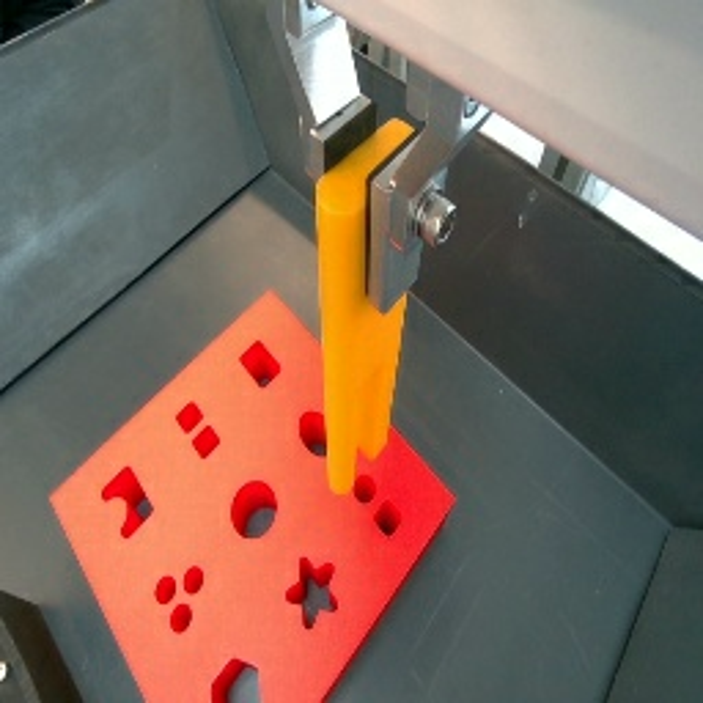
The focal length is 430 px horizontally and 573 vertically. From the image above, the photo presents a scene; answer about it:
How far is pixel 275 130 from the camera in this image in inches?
20.97

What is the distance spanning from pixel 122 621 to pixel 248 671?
0.312ft

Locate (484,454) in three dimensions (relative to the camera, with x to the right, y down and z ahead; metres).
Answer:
(0.134, 0.073, 0.405)

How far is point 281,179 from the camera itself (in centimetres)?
56.6

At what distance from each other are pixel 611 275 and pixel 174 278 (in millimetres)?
439

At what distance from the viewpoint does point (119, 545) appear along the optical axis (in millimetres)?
320

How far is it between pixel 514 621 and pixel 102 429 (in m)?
0.394

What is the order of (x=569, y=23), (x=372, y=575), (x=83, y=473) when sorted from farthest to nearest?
(x=83, y=473) → (x=372, y=575) → (x=569, y=23)

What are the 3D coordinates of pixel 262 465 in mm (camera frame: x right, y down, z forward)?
(-66, 70, 348)

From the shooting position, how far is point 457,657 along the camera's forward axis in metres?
0.334

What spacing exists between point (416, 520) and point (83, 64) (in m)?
0.450

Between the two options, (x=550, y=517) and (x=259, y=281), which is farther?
(x=259, y=281)

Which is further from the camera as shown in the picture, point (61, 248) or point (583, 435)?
point (61, 248)

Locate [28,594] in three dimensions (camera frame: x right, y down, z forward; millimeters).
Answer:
(-260, 151, 351)

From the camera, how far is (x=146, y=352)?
1.481 feet

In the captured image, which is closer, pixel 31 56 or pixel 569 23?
pixel 569 23

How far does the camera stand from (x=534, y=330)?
0.405 metres

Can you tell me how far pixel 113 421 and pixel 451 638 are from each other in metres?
0.342

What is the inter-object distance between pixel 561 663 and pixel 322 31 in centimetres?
37.4

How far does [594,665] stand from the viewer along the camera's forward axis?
13.08 inches

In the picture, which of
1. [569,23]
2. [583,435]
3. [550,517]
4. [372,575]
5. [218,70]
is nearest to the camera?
[569,23]

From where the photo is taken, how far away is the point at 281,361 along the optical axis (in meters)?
0.390

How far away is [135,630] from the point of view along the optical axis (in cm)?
29.6
